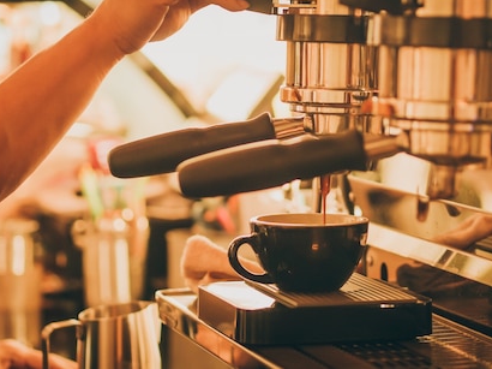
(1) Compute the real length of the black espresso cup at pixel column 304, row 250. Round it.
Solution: 0.08 metres
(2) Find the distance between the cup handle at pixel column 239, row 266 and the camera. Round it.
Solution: 0.95 metres
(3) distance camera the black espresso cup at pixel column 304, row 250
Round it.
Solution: 0.91 metres
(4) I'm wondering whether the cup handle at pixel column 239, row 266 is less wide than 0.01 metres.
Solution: nope
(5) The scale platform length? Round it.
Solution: 0.13 metres
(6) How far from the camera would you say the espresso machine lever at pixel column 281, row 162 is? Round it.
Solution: 0.76 metres
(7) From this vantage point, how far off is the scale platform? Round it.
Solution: 0.90 metres
